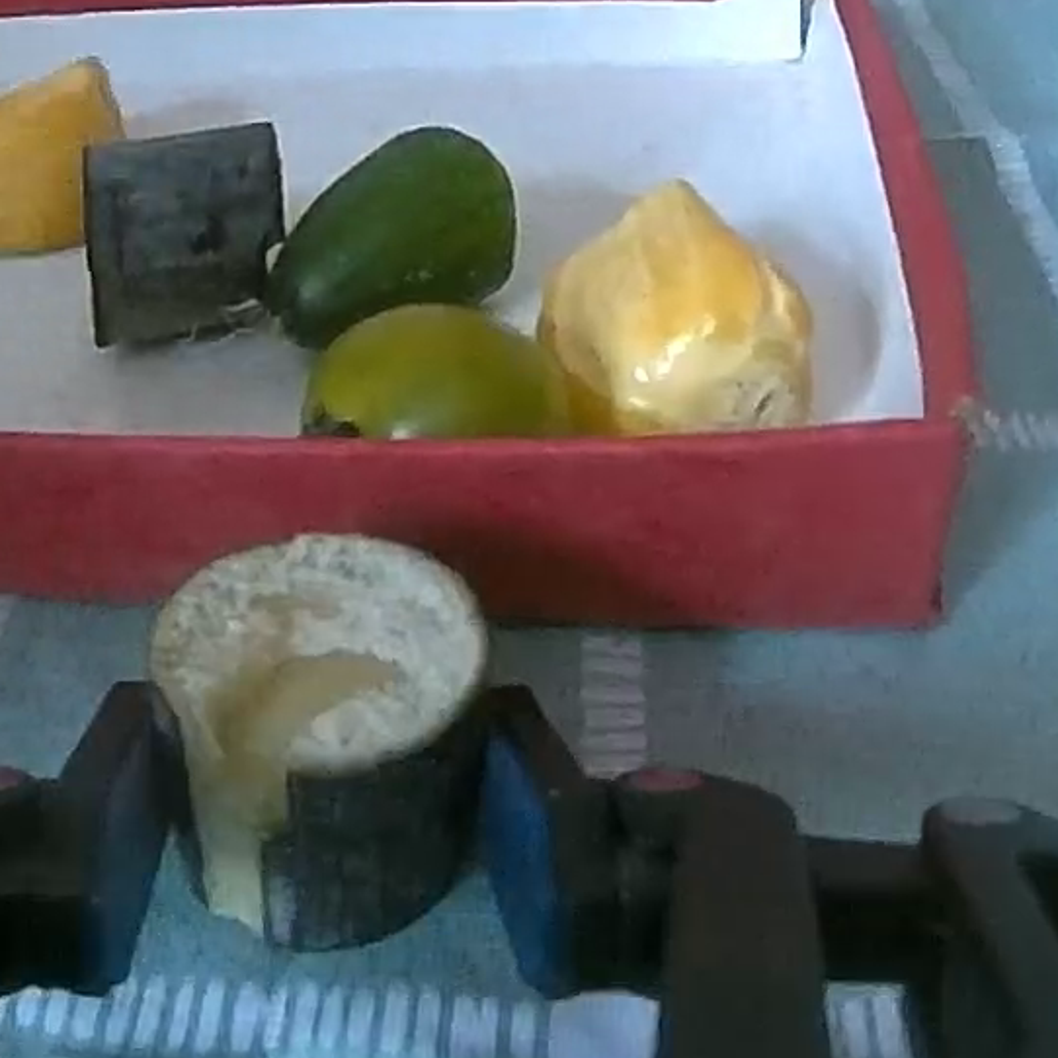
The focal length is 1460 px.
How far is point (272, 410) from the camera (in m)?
0.24
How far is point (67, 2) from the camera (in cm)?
35.5
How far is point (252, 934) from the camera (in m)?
0.16
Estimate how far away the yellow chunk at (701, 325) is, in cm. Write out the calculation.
True size: about 3.4 cm
Edge pixels: (592, 413), (775, 267)
Size in the image = sqrt((775 - 592)^2 + (413 - 267)^2) = 234 px
Depth = focal length * true size / size in the image = 1460 * 3.4 / 234 = 21.2 cm
